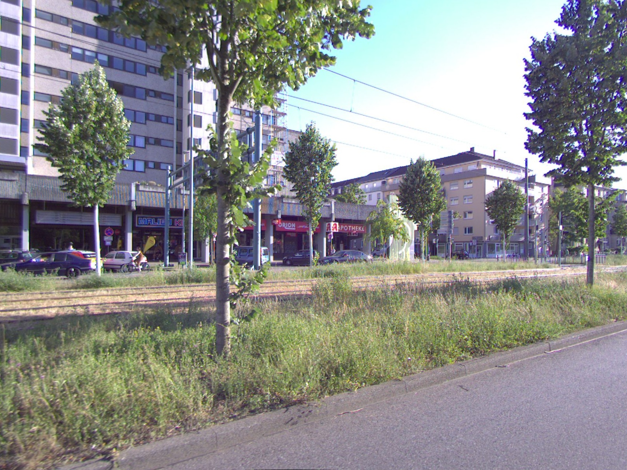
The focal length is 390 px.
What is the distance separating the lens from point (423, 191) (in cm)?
2523

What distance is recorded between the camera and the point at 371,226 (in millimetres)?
42707

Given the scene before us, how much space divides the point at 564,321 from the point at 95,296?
10161mm

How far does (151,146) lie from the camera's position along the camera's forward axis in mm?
45072

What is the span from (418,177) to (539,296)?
1866 centimetres

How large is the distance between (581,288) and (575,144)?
3.49m

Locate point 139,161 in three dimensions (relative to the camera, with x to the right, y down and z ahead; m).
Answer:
(-20.49, -8.33, 44.49)

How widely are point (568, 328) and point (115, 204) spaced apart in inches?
1528

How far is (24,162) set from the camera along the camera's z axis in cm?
3331

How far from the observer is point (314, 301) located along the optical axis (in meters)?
8.09

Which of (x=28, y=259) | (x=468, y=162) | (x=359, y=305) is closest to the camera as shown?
(x=359, y=305)

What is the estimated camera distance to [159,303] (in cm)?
811

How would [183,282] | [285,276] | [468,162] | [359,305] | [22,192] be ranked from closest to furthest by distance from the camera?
1. [359,305]
2. [183,282]
3. [285,276]
4. [22,192]
5. [468,162]

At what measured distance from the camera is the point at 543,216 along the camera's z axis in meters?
79.7

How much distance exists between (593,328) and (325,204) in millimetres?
37826

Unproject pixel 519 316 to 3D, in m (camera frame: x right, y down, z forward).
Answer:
(3.46, 1.32, 6.67)

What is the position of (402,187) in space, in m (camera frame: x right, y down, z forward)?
(5.95, -3.04, 26.29)

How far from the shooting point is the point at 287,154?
1968cm

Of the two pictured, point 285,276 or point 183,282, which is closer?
point 183,282

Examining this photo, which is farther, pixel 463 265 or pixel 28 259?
pixel 463 265

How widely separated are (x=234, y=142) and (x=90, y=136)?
10.3 metres

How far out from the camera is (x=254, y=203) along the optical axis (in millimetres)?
17257

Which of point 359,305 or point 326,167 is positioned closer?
point 359,305
